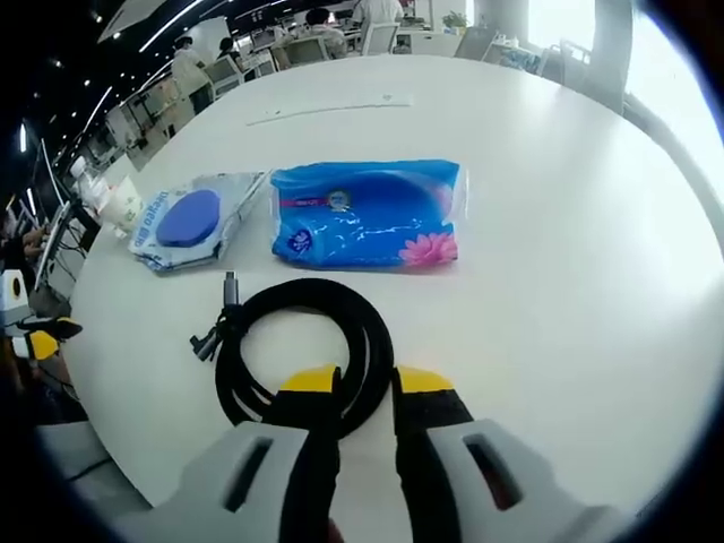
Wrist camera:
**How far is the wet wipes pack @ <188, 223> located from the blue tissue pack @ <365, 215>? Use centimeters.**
around 19.3 cm

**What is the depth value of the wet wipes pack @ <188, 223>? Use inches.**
around 7.9 in

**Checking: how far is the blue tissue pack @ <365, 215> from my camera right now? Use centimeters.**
around 16.4 cm

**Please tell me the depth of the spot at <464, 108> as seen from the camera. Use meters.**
around 0.289 m

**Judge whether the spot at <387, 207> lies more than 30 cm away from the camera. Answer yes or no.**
no

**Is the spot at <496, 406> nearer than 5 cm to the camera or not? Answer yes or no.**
no

